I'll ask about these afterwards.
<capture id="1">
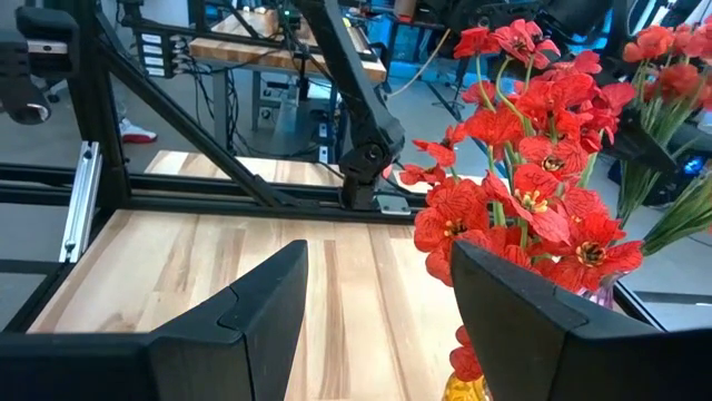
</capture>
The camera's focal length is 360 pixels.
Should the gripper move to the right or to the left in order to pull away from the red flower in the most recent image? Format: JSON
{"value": "left"}
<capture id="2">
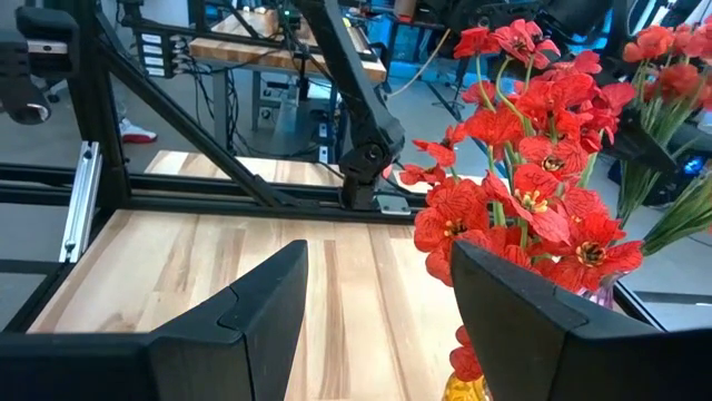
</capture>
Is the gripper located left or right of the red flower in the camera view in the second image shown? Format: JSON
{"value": "left"}
